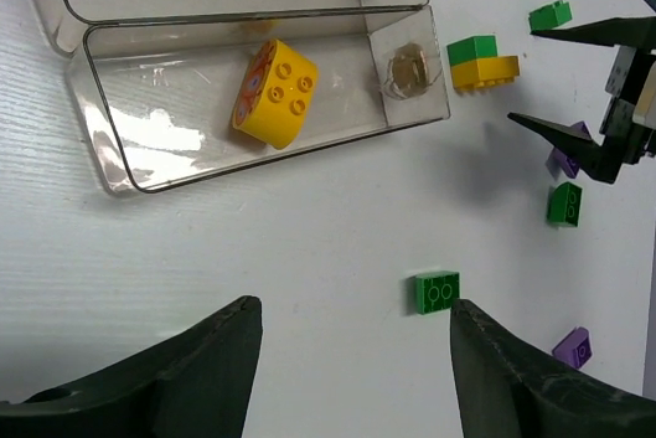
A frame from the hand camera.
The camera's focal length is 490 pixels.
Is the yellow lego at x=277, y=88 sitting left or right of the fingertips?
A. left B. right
A
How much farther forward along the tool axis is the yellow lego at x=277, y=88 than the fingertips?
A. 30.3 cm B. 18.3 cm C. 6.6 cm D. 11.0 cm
B
